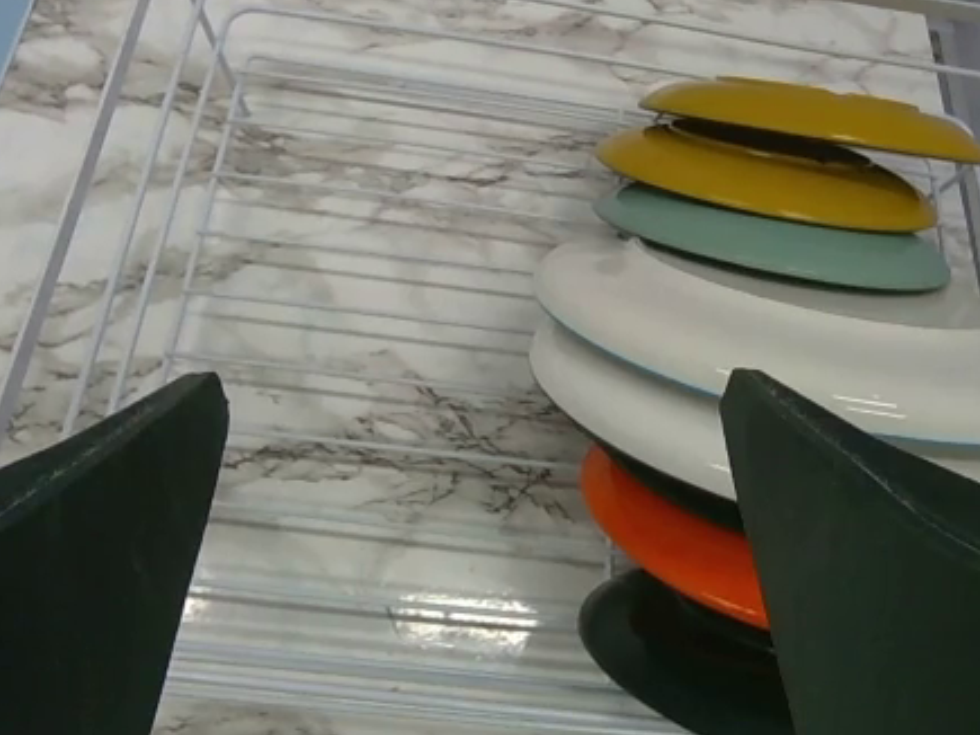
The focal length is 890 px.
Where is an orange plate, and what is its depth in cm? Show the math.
Location: (697, 558)
Edges: (656, 575), (692, 515)
Span in the image = √((692 - 656)² + (575 - 515)²) = 70 px
Actual span ≈ 2.3 cm
Distance from the camera = focal length × actual span / span in the image = 890 × 2.3 / 70 = 29.2 cm
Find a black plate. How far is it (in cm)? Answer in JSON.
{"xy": [697, 666], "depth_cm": 26.3}
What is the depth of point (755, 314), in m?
0.271
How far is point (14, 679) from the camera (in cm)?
8.7
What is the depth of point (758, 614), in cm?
26.3
